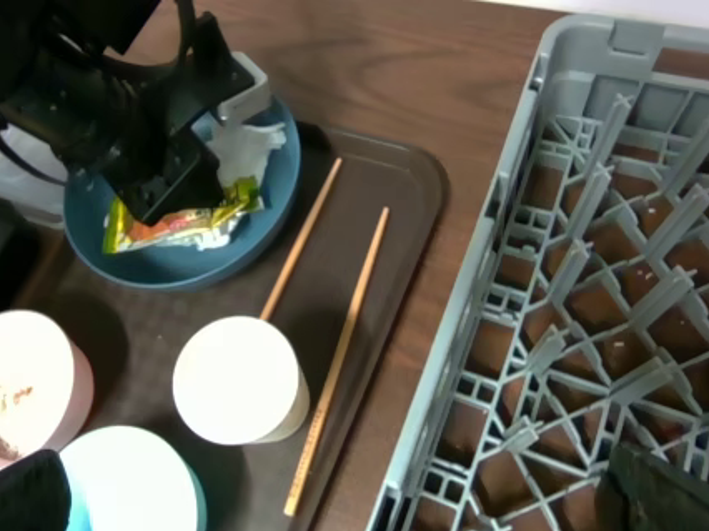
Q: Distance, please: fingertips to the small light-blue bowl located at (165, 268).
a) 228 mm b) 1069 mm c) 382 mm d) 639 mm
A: c)
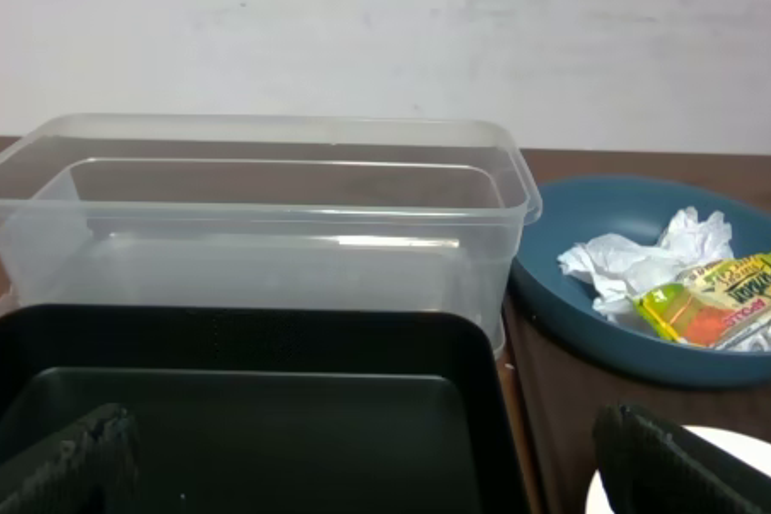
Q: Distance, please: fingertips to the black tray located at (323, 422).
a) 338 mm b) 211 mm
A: b)
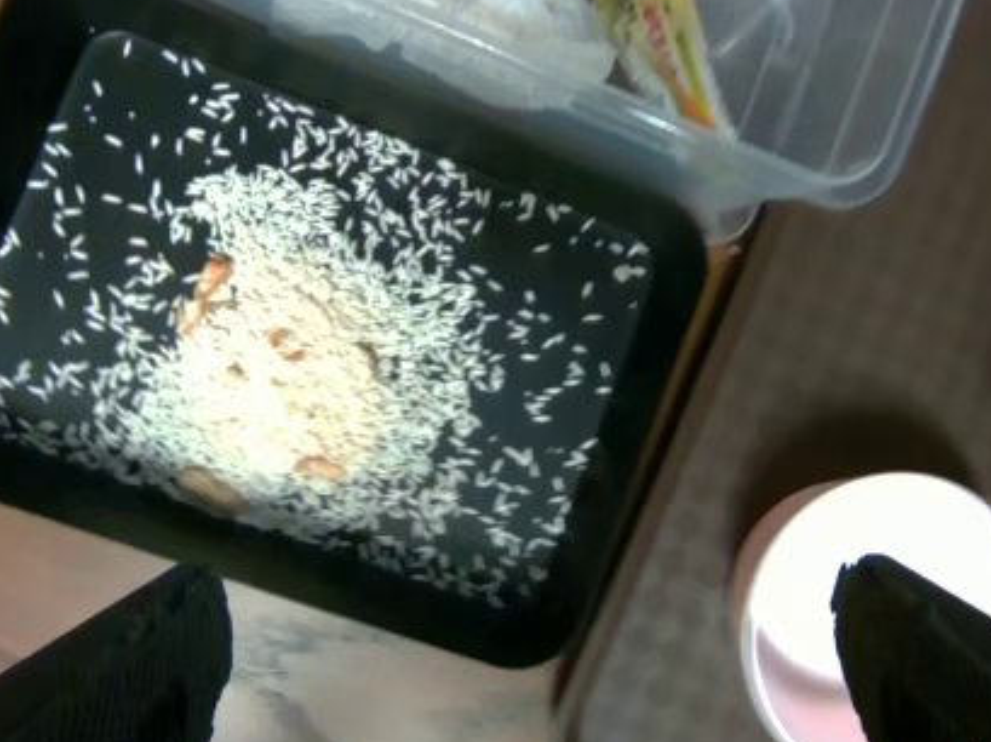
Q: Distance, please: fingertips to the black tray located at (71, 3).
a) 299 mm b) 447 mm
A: a)
